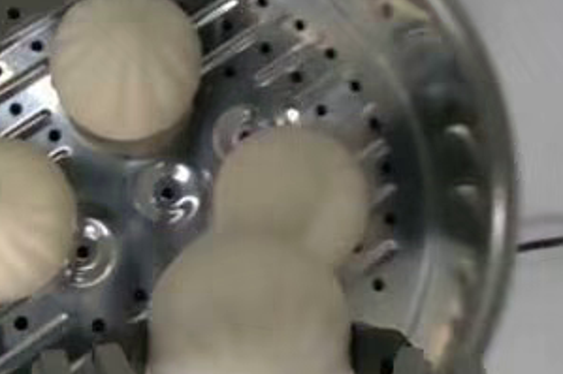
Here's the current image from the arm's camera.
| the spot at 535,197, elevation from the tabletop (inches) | 0.0 |
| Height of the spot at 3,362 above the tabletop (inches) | 5.8 |
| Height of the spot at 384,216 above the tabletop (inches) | 5.9 |
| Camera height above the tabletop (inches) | 18.1 |
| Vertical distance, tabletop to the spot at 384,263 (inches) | 6.0 |
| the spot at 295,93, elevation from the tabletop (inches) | 5.9 |
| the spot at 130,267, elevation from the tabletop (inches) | 5.8 |
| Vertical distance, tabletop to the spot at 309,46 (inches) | 6.0 |
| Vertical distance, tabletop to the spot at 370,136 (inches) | 6.0 |
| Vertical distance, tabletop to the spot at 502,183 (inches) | 8.7 |
